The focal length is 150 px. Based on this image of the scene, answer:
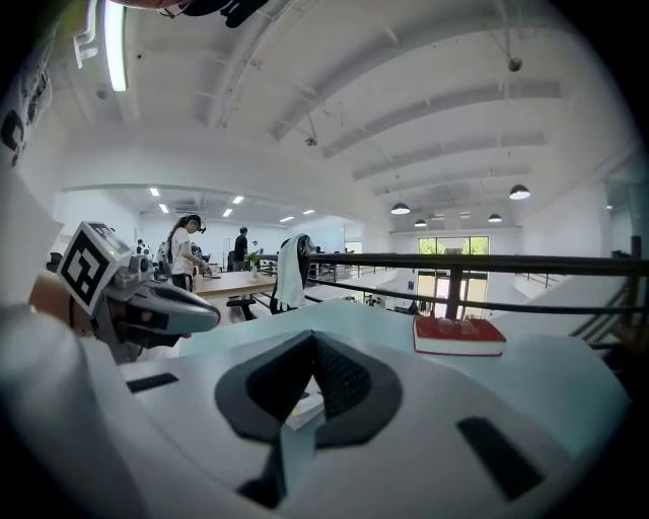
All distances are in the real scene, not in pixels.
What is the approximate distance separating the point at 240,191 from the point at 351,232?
380.3 centimetres

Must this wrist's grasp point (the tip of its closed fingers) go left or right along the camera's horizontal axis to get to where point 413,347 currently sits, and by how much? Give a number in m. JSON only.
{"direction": "right", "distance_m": 0.285}

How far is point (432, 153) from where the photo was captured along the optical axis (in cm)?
299.0

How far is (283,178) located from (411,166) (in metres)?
3.641

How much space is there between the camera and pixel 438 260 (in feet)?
2.099

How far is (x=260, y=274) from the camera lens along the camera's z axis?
192.4 centimetres

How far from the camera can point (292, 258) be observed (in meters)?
0.994

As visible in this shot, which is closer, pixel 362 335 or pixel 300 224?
pixel 362 335

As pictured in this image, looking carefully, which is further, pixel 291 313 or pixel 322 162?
pixel 322 162

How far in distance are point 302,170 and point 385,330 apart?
12.878ft

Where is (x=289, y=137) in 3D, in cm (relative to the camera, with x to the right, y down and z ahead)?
(-64.6, -261.7, 279.7)

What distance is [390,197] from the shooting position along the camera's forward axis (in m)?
5.430

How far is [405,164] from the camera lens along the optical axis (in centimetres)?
357.2

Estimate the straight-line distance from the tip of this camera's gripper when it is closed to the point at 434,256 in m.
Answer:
0.805

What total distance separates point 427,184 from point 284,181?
175.89 inches

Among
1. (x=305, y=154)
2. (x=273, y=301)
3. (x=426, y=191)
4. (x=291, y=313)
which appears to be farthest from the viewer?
(x=426, y=191)

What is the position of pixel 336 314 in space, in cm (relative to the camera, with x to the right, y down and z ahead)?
(7.5, 25.6, 66.2)

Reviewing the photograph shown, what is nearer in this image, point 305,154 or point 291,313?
point 291,313

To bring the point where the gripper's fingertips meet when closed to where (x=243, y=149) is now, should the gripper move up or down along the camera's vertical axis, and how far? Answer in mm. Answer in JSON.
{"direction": "up", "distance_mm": 2238}

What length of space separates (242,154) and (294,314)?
328.7 cm

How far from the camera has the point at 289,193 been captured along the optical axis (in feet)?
10.664

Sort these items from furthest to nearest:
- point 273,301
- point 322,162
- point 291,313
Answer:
point 322,162
point 273,301
point 291,313

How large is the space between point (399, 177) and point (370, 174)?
3.161ft

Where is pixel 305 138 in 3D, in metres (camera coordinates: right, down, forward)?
(-0.301, -2.656, 2.897)

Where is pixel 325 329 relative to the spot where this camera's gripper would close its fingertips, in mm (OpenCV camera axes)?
(27, 209, 417)

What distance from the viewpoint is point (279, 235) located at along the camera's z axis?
5.490 meters

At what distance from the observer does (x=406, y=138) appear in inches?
111.31
